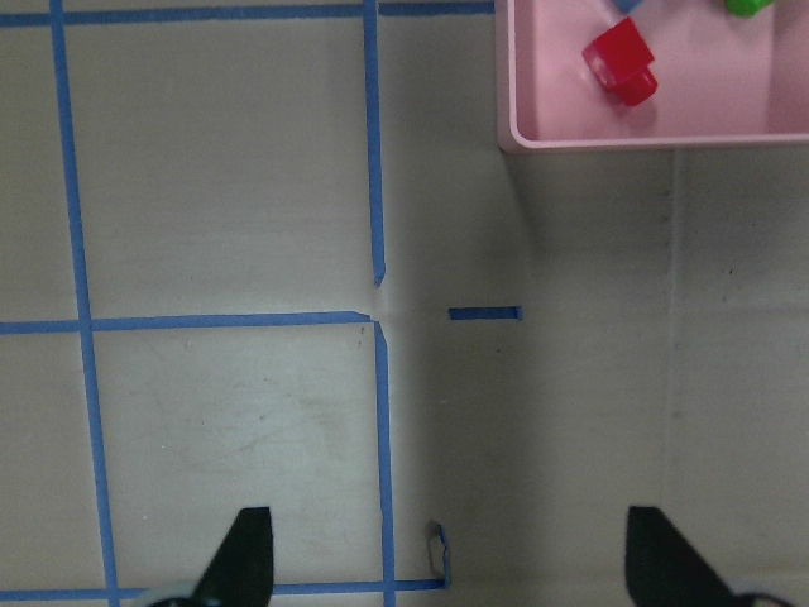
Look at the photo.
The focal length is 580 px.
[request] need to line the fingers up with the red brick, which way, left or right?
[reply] right
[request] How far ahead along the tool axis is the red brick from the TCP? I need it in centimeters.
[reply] 28.4 centimetres
